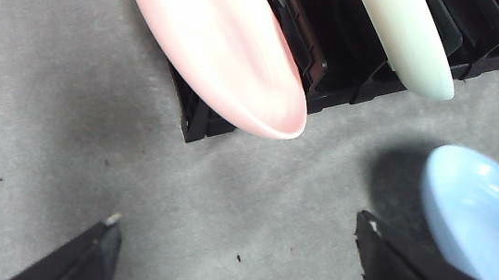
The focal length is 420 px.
1. i need the depth for the blue plate at column 476, row 202
Answer in cm. Round it. Say it as you would aloud.
thirty-six centimetres
2. Work out how far the gripper fingertips are from the rack at column 478, row 2. Answer in cm. Round it. Say it as you would aloud.
thirty-eight centimetres
3. Which direction, left or right, aligns the end effector with the blue plate at column 476, row 202?
right
4. can u tell if the pink plate at column 208, row 16 is left or right of gripper
left
5. What's the distance to the pink plate at column 208, row 16 from the camera position (cm)? Round it. Say it as you would aloud.
thirty centimetres
6. To line the tool tip up with the pink plate at column 208, row 16, do you move up or down in the image?
up
